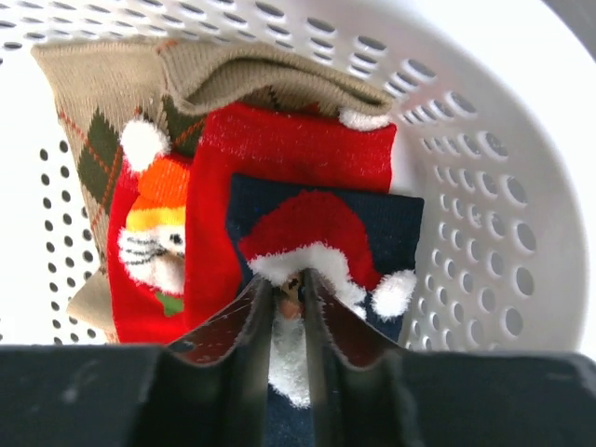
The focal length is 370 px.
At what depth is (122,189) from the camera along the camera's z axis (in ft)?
0.480

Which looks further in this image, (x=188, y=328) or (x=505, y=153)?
(x=188, y=328)

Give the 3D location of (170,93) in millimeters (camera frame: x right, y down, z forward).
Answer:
(-37, -38, 105)

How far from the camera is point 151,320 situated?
16.1 centimetres

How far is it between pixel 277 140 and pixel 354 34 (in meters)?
0.053

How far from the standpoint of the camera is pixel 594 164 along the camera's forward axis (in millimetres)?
62

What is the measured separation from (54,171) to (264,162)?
0.364 feet

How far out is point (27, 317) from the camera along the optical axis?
0.650 feet

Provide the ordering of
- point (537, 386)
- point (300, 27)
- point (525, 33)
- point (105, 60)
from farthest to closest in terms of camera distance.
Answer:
point (105, 60), point (300, 27), point (525, 33), point (537, 386)

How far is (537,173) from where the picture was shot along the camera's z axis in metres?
0.071

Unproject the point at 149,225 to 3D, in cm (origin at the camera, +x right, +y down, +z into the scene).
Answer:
(-6.0, 0.0, 14.7)

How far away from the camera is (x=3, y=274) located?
183 millimetres

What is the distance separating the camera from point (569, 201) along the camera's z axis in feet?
0.217

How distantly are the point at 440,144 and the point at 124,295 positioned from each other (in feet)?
0.461

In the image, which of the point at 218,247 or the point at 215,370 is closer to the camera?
the point at 215,370

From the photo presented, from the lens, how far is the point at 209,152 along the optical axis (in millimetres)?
129

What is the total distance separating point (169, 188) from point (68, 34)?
0.217ft

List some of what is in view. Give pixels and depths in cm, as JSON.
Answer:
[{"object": "beige argyle sock", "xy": [102, 112], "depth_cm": 14.8}, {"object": "navy Santa sock", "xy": [321, 233], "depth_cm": 13.4}]
